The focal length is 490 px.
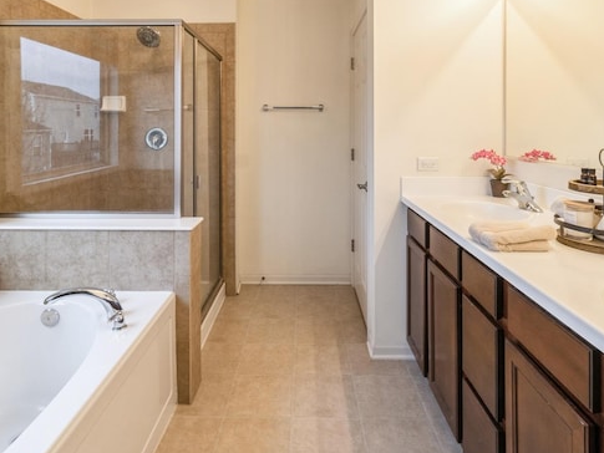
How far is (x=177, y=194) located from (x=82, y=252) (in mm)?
535

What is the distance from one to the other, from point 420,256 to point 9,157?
209cm

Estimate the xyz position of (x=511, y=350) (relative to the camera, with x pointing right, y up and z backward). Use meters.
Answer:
(0.55, -0.33, -1.30)

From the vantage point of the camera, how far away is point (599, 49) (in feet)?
6.02

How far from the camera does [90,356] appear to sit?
5.08ft

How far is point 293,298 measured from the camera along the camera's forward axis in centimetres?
390

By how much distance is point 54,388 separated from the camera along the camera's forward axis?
6.40 ft

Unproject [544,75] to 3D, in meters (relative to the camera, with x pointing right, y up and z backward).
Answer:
(1.10, 0.68, -2.24)

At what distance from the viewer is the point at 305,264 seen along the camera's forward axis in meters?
4.27

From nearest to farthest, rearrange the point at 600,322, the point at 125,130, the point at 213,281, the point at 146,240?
the point at 600,322, the point at 146,240, the point at 125,130, the point at 213,281

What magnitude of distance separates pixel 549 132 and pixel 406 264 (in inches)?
37.7

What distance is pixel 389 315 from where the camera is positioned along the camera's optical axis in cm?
275

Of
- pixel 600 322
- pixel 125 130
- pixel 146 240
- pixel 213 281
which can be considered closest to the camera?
pixel 600 322

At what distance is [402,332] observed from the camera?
2757mm

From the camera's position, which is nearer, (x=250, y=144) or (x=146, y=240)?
(x=146, y=240)

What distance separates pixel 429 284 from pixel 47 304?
1621 millimetres

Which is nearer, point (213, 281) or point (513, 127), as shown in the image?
point (513, 127)

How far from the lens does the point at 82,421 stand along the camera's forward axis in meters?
1.24

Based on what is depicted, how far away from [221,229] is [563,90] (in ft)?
8.50

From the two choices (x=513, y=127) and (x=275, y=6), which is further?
(x=275, y=6)

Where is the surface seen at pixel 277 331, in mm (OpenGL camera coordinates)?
(-163, -688, -3198)

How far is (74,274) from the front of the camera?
220 centimetres

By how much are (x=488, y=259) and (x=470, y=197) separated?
1257 millimetres
